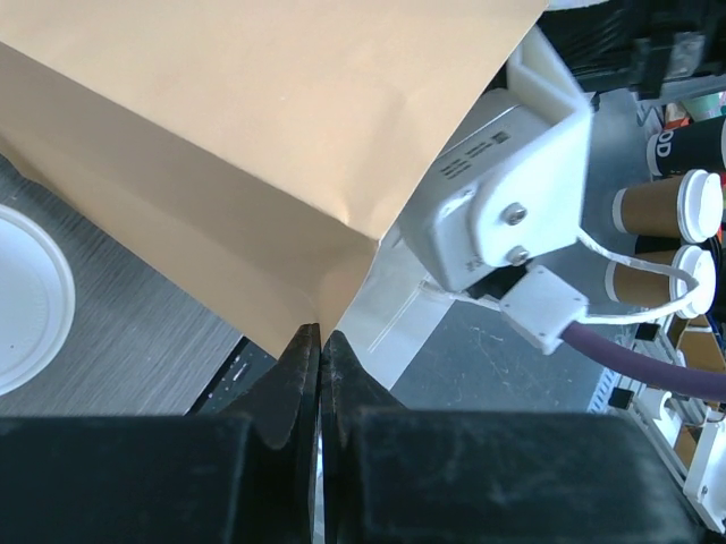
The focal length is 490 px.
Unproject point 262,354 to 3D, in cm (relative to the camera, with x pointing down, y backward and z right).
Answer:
(6.5, -38.1, -8.0)

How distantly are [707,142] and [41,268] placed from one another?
31.24 inches

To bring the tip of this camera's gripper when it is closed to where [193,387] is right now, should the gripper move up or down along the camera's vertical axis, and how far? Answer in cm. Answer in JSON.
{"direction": "down", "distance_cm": 6.5}

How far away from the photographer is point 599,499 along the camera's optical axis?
3.2 centimetres

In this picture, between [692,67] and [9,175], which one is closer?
[692,67]

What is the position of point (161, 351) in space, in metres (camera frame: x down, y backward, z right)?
(0.056, -0.332, -0.141)

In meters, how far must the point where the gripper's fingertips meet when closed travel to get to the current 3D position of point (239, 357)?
0.24

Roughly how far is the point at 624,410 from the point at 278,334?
2.291 feet

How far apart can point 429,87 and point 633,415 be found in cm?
76.2

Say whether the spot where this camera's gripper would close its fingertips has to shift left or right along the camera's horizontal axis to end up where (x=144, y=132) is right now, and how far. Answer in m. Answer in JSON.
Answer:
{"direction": "left", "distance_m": 0.044}

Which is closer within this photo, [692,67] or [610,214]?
[692,67]

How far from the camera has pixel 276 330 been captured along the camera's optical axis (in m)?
0.17

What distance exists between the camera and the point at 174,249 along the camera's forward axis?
17.7 centimetres

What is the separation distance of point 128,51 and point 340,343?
0.317ft

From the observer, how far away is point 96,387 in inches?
12.06

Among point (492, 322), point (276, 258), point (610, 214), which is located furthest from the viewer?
point (610, 214)

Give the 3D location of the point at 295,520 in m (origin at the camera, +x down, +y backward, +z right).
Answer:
(0.032, -0.063, -0.009)

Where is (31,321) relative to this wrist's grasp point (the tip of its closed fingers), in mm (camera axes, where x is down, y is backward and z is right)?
(3, -54, -131)

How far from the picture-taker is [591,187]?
663mm

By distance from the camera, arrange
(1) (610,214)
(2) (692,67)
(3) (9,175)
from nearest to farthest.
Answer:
(2) (692,67) < (3) (9,175) < (1) (610,214)

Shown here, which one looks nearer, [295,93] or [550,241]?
[295,93]

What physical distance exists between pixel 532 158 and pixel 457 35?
0.110 ft

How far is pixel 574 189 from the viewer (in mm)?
130

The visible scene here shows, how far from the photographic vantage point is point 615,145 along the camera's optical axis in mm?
696

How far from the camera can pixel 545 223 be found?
0.13 metres

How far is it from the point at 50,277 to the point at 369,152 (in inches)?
6.87

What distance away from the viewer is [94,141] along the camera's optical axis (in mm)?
152
